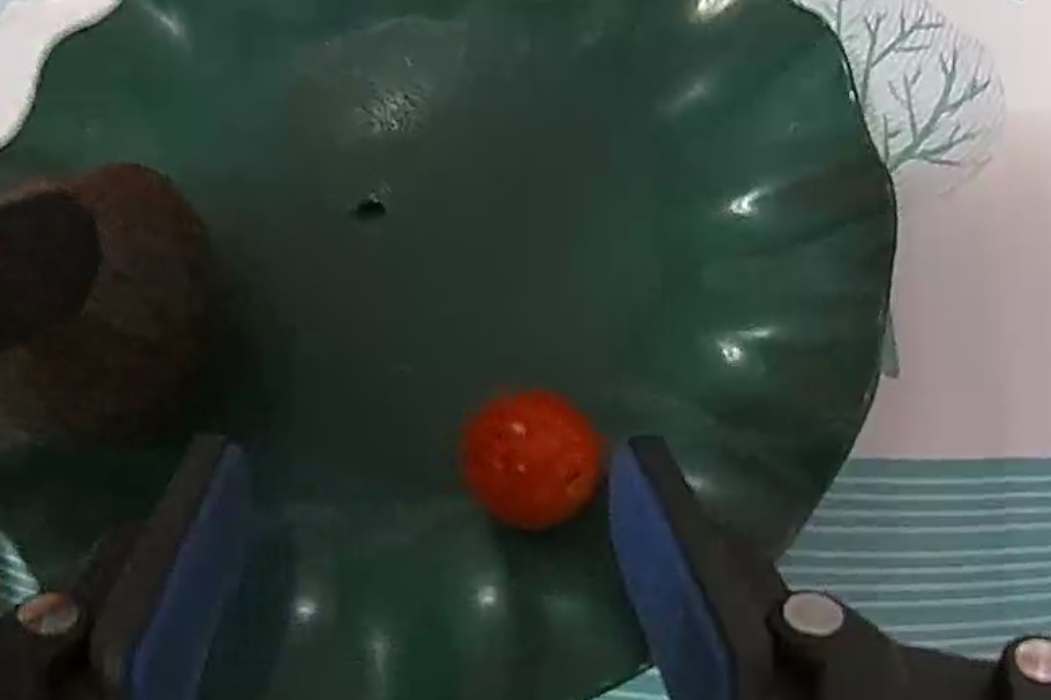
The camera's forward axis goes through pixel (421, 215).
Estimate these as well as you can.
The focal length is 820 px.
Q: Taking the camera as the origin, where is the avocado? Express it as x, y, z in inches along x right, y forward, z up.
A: [-2.4, 6.3, -0.8]
